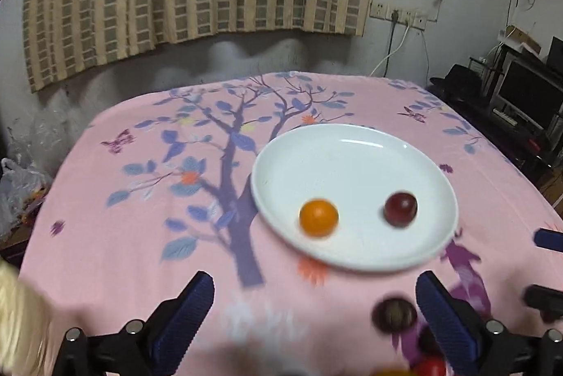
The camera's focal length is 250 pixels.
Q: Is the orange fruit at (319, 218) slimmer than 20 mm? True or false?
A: false
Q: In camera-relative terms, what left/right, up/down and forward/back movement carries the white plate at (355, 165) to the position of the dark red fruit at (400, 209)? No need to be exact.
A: right by 36 mm, down by 61 mm and back by 89 mm
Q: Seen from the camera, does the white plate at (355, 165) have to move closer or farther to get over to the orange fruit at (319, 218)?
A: closer
